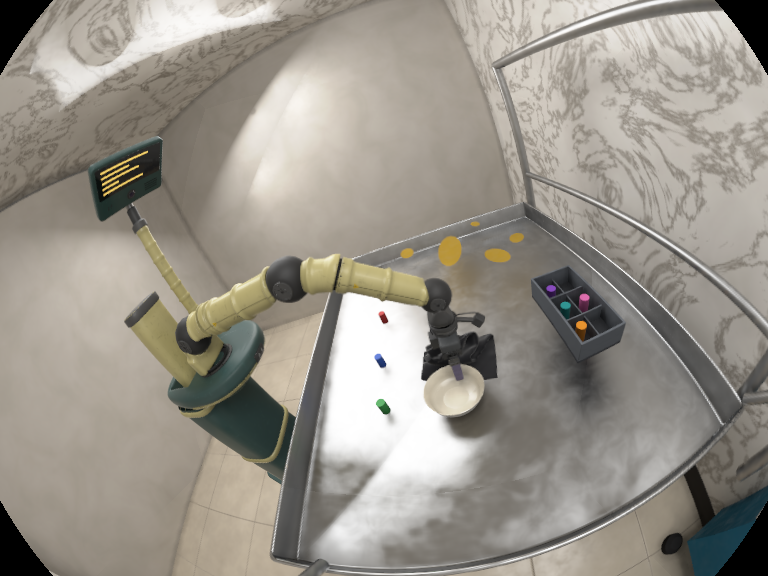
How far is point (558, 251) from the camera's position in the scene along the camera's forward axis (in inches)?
35.53

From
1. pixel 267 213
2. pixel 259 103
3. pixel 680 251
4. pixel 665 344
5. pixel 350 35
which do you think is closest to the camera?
pixel 680 251

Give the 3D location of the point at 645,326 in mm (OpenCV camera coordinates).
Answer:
(735, 108, 478)

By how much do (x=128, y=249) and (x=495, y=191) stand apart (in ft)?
10.570

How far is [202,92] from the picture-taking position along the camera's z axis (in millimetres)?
1510

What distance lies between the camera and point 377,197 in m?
2.144

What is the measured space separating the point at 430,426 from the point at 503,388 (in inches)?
7.97

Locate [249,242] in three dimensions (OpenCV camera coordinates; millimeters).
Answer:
(-1320, -447, 2341)

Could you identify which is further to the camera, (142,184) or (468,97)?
(468,97)

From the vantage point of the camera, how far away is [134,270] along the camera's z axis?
1491 millimetres

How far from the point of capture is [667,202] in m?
0.512

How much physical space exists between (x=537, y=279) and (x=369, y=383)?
0.568 m

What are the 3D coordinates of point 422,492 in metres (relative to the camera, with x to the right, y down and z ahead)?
(0.082, 0.434, 0.440)

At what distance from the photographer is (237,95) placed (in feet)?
5.203

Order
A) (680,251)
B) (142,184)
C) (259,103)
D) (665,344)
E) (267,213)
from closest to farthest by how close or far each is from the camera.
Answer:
(680,251) → (665,344) → (142,184) → (259,103) → (267,213)

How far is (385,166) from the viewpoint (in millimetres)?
2001

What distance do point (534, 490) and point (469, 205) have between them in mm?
2188

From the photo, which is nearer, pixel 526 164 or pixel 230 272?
pixel 526 164

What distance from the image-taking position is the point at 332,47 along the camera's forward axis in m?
1.435

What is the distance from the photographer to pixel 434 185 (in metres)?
2.084

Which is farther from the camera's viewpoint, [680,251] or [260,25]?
[260,25]

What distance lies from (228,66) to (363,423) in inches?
102.96

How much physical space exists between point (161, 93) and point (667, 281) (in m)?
3.194
